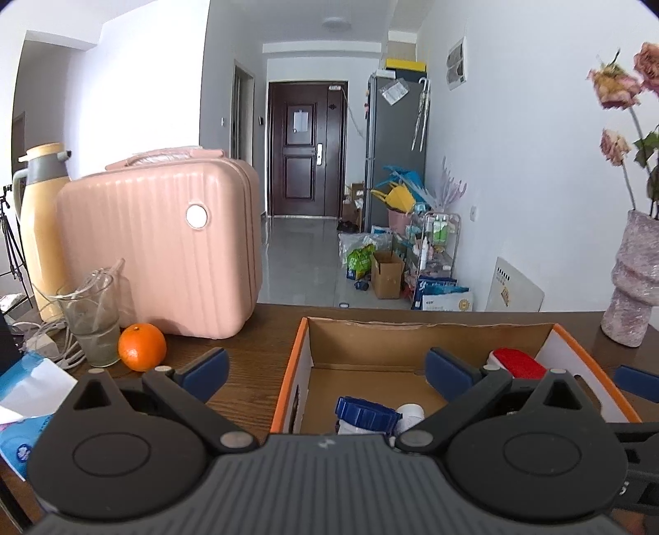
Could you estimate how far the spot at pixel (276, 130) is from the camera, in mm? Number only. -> 4257
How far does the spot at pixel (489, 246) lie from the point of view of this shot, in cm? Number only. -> 147.5
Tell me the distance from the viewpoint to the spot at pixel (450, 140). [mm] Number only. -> 2016
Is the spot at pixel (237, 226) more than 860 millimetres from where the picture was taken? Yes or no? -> No.
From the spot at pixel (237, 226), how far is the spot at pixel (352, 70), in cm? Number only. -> 456.9
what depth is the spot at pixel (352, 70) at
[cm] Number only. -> 381.0
